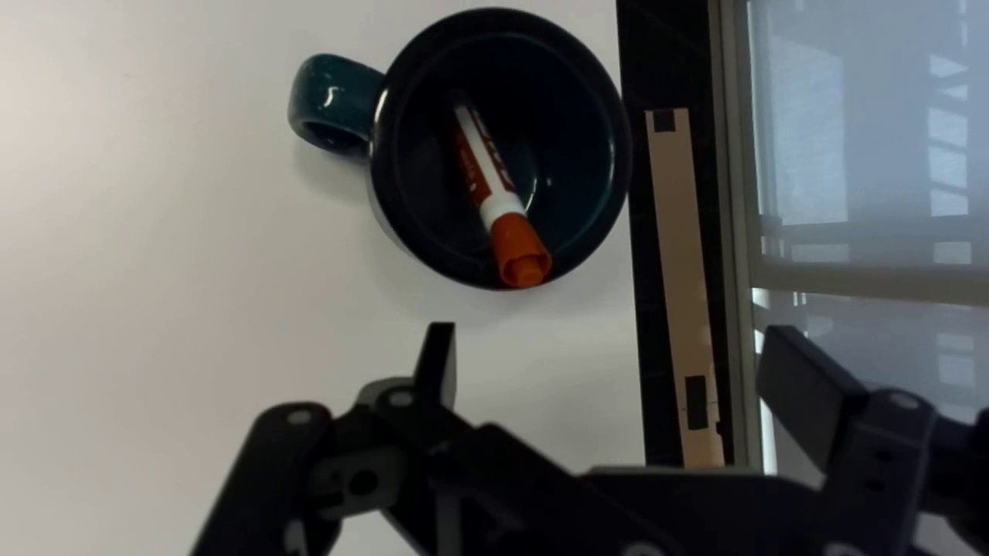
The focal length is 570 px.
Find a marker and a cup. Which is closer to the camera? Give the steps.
Marker: pixel (487, 174), depth ≈ 23.2 cm
Cup: pixel (576, 177), depth ≈ 26.2 cm
Depths: 23.2 < 26.2
Answer: marker
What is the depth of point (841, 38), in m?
0.965
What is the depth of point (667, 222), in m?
1.145
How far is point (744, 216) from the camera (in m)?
1.163
